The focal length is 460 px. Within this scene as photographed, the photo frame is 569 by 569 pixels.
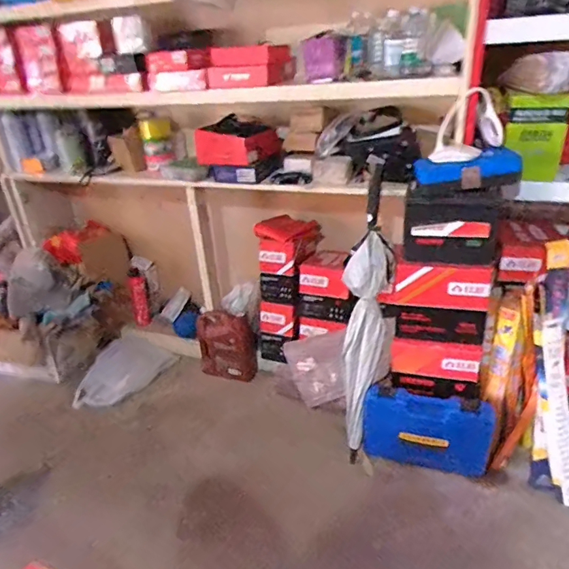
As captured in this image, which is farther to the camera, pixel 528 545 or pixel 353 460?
pixel 353 460

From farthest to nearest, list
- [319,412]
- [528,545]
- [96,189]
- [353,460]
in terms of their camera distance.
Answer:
1. [96,189]
2. [319,412]
3. [353,460]
4. [528,545]

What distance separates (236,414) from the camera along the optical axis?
184.1 cm

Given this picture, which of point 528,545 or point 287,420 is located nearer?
point 528,545

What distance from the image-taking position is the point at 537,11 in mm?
1113

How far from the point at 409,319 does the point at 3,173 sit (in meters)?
2.15

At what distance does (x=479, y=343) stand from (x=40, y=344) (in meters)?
1.80

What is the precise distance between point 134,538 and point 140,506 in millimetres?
108

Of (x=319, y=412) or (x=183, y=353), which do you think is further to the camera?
(x=183, y=353)

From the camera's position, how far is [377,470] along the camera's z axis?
1.50 meters

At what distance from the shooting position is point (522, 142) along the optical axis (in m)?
1.27

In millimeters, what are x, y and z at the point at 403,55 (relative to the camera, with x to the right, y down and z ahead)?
(355, -684, 1372)

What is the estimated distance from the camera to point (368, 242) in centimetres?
138.8

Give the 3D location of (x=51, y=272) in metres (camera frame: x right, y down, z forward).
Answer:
(-1.149, -0.058, 2.265)

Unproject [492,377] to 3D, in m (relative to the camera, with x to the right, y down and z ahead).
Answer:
(0.631, 0.283, 1.390)

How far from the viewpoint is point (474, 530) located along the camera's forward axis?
1.31 m

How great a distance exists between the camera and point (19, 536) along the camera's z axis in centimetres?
158.2

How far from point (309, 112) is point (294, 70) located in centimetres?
18.7

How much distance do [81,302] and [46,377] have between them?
0.44m

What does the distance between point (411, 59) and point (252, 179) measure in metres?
0.64

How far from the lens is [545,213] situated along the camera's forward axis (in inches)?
59.68

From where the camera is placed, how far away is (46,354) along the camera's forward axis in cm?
207.9

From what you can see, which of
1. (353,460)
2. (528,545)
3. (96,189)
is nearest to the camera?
(528,545)
